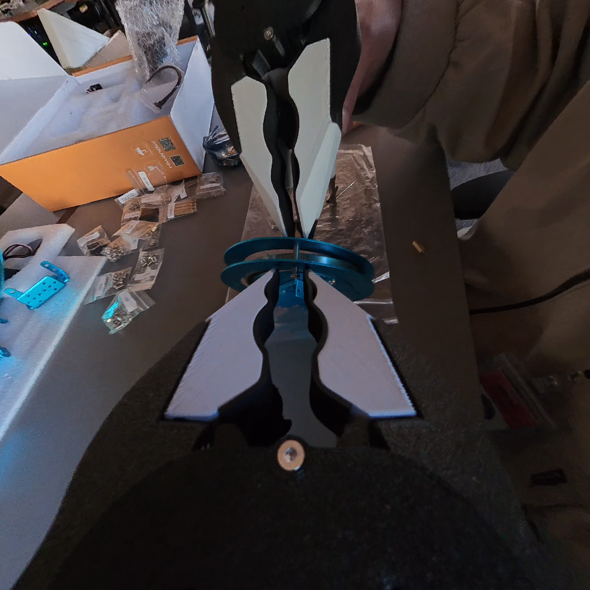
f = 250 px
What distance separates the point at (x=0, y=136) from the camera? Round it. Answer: The depth is 41cm.
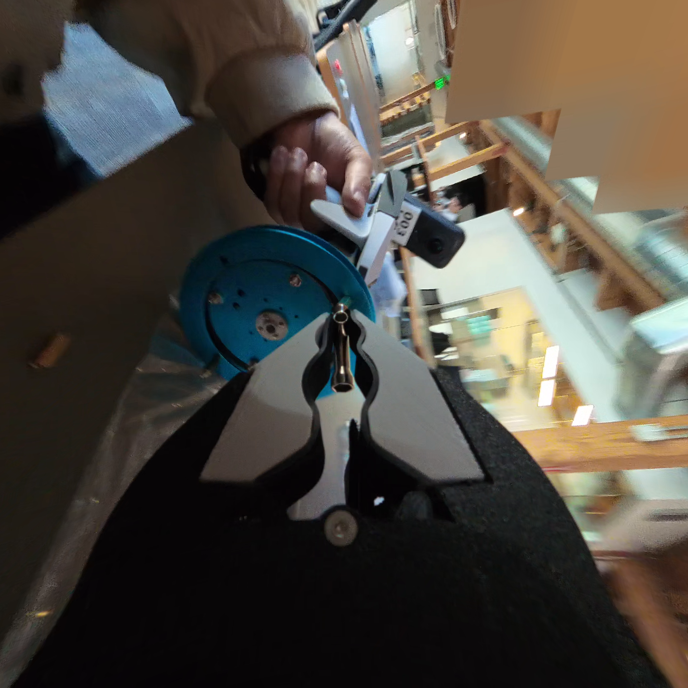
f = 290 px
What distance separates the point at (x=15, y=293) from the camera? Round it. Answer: The depth is 12cm.
